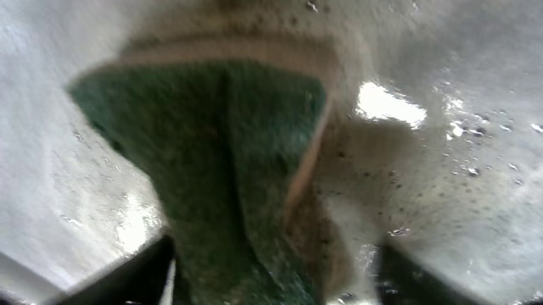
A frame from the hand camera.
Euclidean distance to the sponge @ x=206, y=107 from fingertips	5 cm
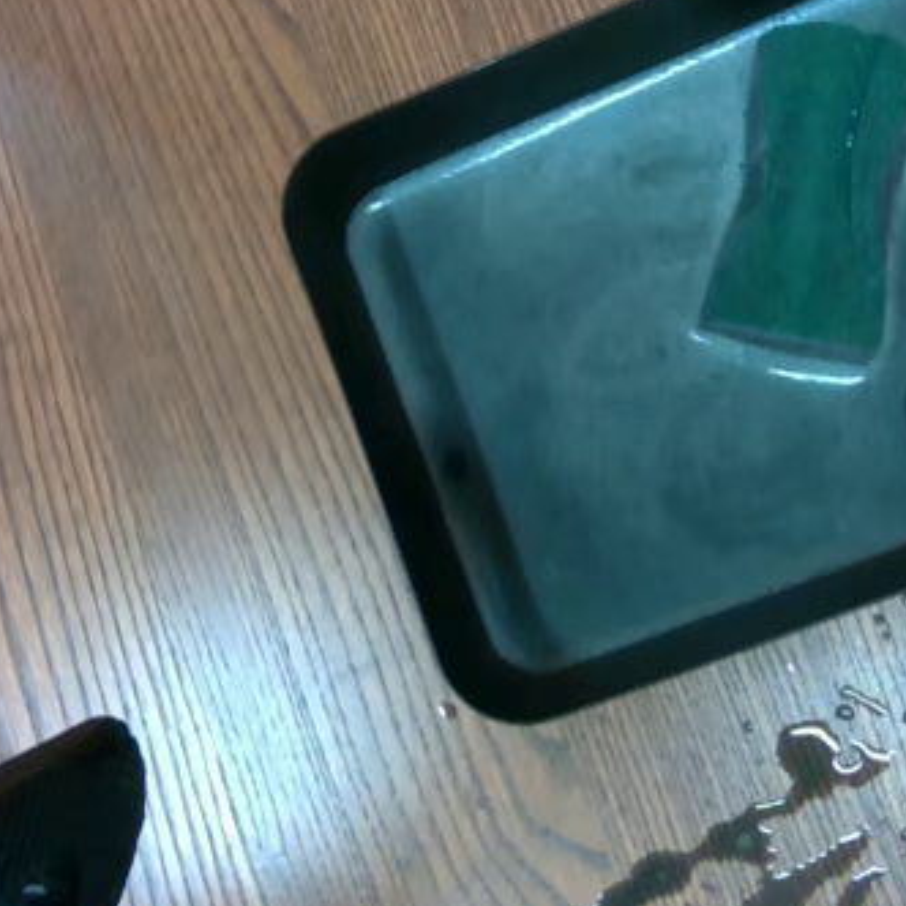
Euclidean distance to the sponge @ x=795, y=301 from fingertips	19 cm
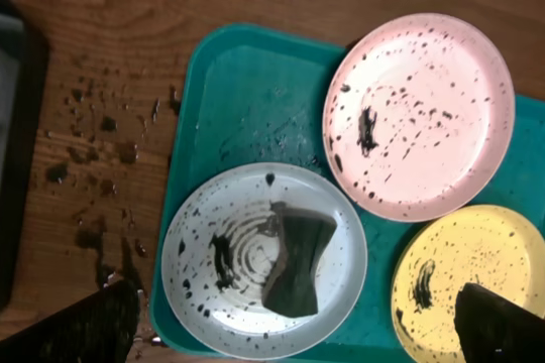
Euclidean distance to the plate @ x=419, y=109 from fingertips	26 cm
